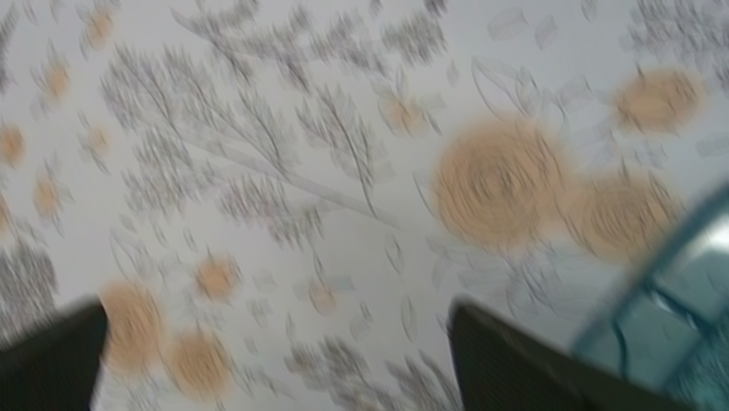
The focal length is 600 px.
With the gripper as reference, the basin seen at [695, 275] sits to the right.
